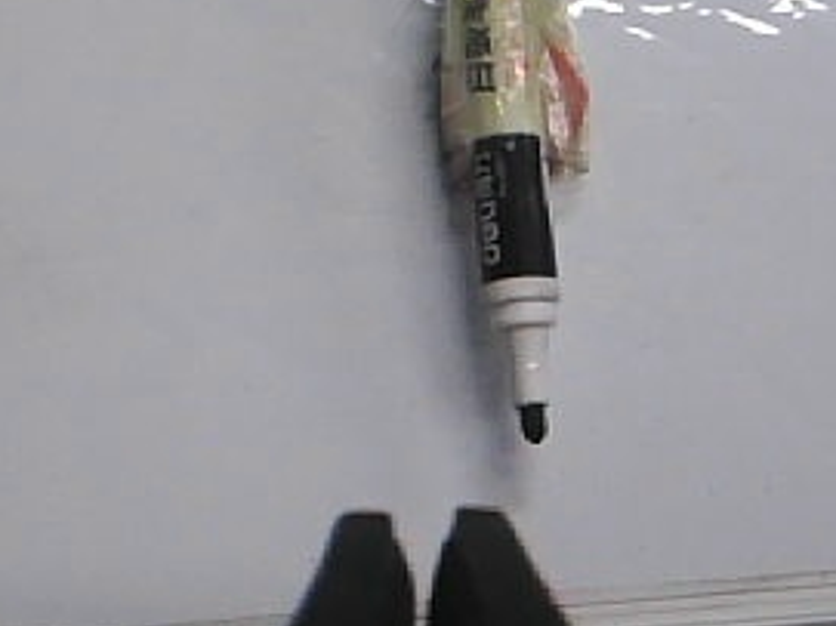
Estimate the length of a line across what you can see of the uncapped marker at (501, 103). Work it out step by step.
Actual size ≈ 1.8 cm
Edges: (447, 106), (540, 101)
Size in pixels = √((540 - 447)² + (106 - 101)²) = 93 px
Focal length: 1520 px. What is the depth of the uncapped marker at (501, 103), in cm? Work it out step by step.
Distance from the camera = focal length · actual size / size in pixels = 1520 · 1.8 / 93 = 29.4 cm
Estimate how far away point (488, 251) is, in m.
0.283
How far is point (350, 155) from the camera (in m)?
0.311
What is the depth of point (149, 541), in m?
0.284
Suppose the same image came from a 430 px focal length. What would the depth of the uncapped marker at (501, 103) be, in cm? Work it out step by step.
Distance from the camera = focal length · actual size / size in pixels = 430 · 1.8 / 93 = 8.3 cm
